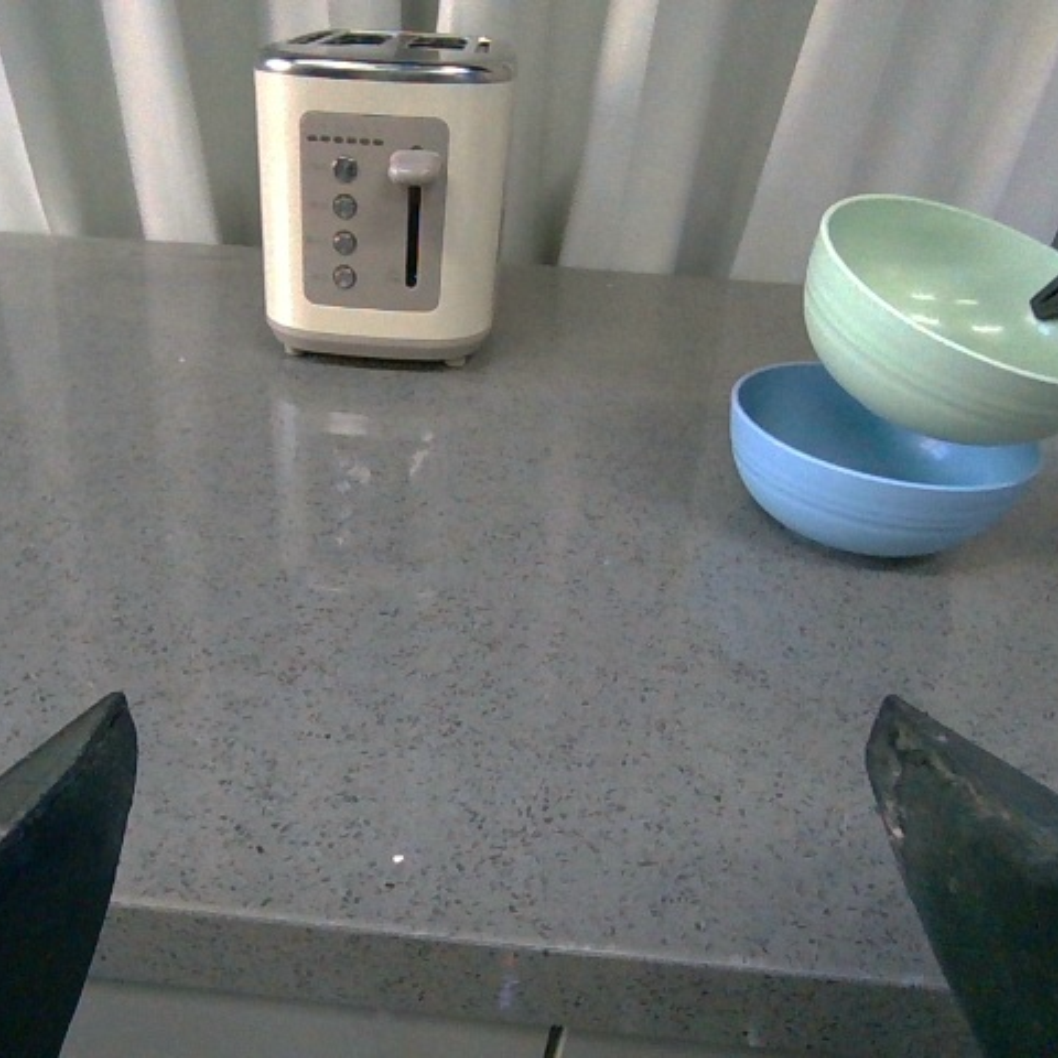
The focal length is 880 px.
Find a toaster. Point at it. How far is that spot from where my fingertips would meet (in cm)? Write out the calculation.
Where the fingertips would meet: pixel (488, 727), depth ≈ 10.2 cm
Toaster: pixel (378, 199), depth ≈ 50.1 cm
Ahead = object depth - fingertip depth = 50.1 - 10.2 = 39.9 cm
Right of the fingertips ≈ -2.8 cm
Down from the fingertips ≈ -21.7 cm
Straight-line distance = √(ahead² + right² + down²) = √(39.9² + (-2.8)² + (-21.7)²) = 45.5 cm
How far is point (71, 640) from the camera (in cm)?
33.4
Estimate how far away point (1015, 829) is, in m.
0.078
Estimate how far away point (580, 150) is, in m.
0.757
